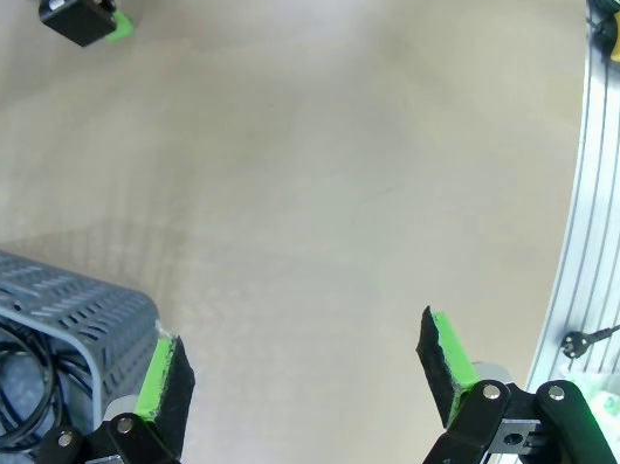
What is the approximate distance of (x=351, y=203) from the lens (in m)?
0.306

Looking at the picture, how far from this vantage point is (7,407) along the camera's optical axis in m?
0.316

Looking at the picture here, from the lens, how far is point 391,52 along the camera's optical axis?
0.967 ft

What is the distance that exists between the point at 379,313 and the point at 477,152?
14.4 centimetres

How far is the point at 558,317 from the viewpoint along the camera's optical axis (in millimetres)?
466

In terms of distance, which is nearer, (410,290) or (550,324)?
(410,290)

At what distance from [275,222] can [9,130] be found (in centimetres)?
25.0

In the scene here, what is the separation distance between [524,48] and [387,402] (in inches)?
12.26

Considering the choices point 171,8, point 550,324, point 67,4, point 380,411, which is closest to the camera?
point 67,4

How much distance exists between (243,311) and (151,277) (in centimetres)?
7.6

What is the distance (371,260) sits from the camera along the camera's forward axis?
31.0 cm

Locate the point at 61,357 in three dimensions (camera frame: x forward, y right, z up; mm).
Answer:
(282, -194, -97)

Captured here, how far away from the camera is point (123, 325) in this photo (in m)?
0.237

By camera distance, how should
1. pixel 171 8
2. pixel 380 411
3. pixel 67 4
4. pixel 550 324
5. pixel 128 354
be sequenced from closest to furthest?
1. pixel 67 4
2. pixel 128 354
3. pixel 171 8
4. pixel 380 411
5. pixel 550 324

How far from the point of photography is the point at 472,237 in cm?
30.9

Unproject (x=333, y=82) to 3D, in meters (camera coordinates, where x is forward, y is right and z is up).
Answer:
(0.297, 0.017, 0.109)

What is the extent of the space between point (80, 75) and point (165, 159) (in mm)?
108

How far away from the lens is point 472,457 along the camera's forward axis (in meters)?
0.070

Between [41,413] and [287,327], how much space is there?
0.686 feet

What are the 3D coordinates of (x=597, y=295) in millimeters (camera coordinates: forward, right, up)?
(463, 376, -83)

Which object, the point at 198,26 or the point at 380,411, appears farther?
the point at 380,411

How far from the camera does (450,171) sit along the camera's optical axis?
304 mm

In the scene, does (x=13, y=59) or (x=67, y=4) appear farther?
(x=13, y=59)
